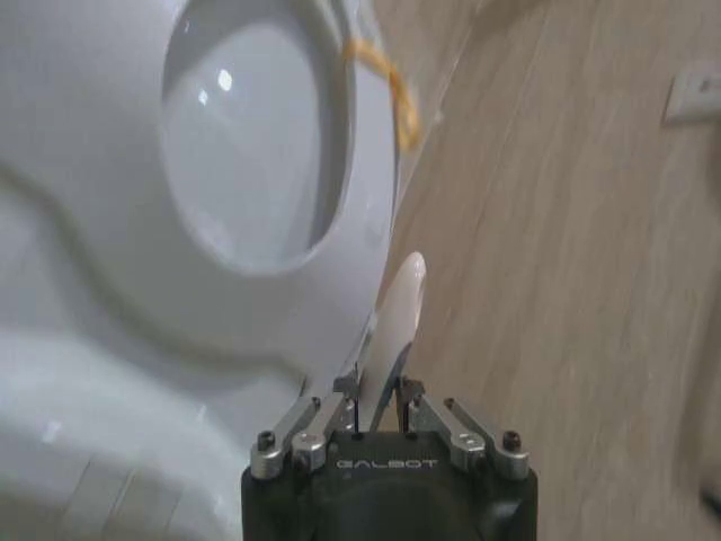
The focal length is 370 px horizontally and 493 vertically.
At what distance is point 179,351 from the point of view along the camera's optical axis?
1.169ft

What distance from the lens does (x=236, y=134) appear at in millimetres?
409

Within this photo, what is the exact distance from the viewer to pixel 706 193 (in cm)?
51.2

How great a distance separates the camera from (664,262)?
514mm

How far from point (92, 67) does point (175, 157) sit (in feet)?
0.338

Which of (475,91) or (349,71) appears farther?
(475,91)

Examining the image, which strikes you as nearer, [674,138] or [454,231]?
[674,138]

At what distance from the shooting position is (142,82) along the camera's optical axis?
279mm

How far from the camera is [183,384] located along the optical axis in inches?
14.37

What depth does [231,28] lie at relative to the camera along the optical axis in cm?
40.8

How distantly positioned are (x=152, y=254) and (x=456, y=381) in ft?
1.705

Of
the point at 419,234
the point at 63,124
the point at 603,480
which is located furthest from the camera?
the point at 419,234

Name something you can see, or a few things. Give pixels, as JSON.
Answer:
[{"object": "toilet brush", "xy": [397, 320]}]

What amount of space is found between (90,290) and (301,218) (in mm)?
225

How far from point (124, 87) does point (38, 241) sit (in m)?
0.111

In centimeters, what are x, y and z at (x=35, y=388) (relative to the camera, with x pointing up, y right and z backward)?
(-6.4, -24.5, -27.4)

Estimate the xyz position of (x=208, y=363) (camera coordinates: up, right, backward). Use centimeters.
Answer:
(-6.7, -15.5, -37.2)

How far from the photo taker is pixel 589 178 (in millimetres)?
643
